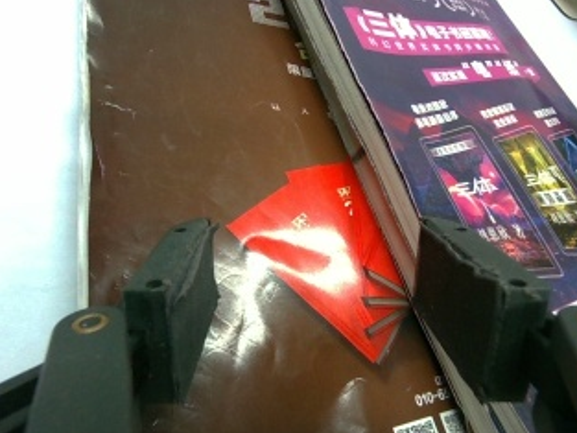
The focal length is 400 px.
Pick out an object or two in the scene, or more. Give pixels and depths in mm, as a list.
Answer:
- brown cover (198,135): 135 mm

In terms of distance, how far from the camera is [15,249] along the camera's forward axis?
10.0cm

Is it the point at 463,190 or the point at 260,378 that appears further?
the point at 463,190

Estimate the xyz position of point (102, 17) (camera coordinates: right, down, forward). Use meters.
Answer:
(-0.067, -0.071, 0.142)

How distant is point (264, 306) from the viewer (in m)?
0.117

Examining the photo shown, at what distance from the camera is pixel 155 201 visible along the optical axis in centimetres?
11.7

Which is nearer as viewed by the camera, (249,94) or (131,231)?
(131,231)

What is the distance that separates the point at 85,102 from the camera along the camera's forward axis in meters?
0.121

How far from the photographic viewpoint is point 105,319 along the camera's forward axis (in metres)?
0.065

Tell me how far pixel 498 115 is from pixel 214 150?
143 millimetres

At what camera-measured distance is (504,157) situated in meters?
0.178

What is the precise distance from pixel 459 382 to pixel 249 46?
0.483 feet

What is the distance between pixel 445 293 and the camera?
0.287ft

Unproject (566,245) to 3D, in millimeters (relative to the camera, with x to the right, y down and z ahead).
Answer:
(115, 12, 166)

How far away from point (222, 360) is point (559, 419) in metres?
0.074

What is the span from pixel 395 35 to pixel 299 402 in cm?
16.4

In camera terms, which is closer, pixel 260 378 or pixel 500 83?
pixel 260 378

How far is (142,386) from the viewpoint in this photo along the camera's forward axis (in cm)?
6.8
